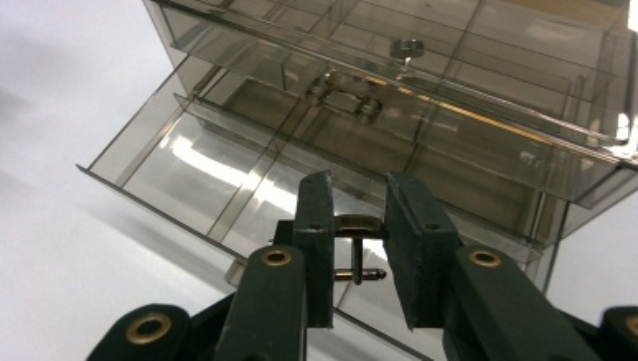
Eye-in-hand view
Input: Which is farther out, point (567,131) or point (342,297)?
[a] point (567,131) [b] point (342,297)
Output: b
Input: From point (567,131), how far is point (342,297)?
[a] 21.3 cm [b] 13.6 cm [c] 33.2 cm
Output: b
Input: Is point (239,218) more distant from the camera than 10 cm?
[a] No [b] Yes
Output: b
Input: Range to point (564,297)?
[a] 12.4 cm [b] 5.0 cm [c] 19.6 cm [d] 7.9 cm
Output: c
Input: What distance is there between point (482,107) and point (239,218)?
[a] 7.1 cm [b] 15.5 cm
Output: b
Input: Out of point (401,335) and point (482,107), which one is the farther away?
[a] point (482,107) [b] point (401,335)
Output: b
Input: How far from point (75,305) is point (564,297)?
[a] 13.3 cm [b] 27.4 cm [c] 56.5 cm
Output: b
